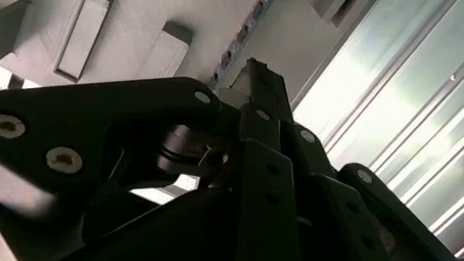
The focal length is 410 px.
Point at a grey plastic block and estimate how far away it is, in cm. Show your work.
Pixel: (91, 9)
Opposite edges: (67, 23), (97, 36)
Size in pixels = √((97 - 67)² + (36 - 23)²) = 33 px
Actual size ≈ 1.7 cm
Depth = focal length · actual size / size in pixels = 410 · 1.7 / 33 = 21.1 cm
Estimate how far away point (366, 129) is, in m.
0.270
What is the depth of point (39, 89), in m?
0.089
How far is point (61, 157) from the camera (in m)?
0.076
